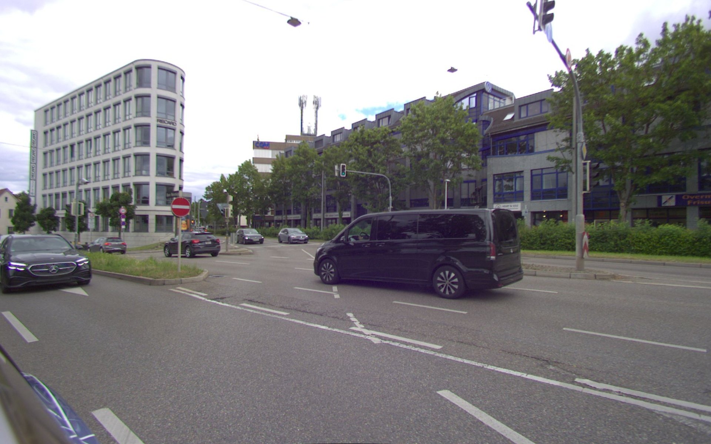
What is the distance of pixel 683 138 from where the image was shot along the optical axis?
69.2 ft

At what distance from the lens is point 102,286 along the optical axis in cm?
1052

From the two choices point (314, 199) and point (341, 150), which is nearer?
point (341, 150)

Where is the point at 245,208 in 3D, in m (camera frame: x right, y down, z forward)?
(-21.49, -2.50, 76.14)

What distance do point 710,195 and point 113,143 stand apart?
59.0m

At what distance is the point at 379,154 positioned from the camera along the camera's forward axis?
45.1m

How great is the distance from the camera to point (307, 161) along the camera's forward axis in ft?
178

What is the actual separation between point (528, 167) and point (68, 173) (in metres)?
61.7

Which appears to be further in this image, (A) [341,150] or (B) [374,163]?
(A) [341,150]

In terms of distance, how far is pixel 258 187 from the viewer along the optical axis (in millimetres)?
67283

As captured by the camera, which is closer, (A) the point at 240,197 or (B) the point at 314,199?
(B) the point at 314,199

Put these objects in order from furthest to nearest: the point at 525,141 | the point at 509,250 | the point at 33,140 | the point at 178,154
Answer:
1. the point at 33,140
2. the point at 178,154
3. the point at 525,141
4. the point at 509,250

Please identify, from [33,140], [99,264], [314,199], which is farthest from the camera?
[33,140]

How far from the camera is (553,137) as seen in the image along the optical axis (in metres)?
32.3

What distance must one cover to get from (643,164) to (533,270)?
888 inches

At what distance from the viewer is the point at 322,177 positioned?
52804 mm

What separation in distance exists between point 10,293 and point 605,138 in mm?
30395

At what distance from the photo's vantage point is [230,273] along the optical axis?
13065mm

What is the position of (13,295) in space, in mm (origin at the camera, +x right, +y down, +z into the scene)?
(-8455, 1829, 9287)

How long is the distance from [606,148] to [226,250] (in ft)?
83.8

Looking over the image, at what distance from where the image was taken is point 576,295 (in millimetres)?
7619

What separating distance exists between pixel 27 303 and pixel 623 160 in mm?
30465

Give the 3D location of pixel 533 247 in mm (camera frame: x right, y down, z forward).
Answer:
(3264, 470, 6580)
